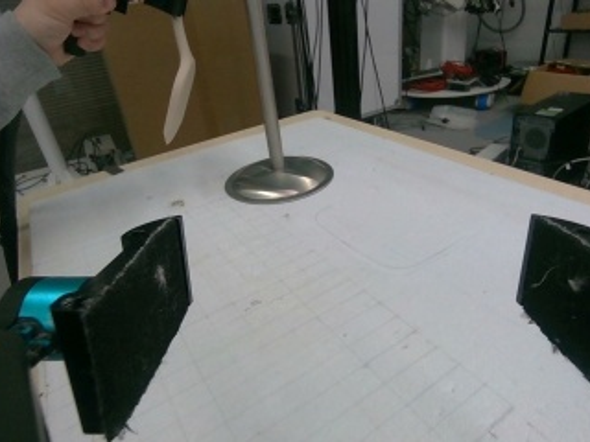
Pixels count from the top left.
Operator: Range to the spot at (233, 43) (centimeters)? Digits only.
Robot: 186.5
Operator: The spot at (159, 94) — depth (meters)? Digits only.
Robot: 1.850
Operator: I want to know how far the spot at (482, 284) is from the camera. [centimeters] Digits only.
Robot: 32.3
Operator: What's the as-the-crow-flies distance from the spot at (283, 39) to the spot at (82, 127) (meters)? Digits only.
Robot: 1.312
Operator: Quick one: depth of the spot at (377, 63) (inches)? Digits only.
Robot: 91.3
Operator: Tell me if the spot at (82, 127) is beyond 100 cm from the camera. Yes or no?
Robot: yes
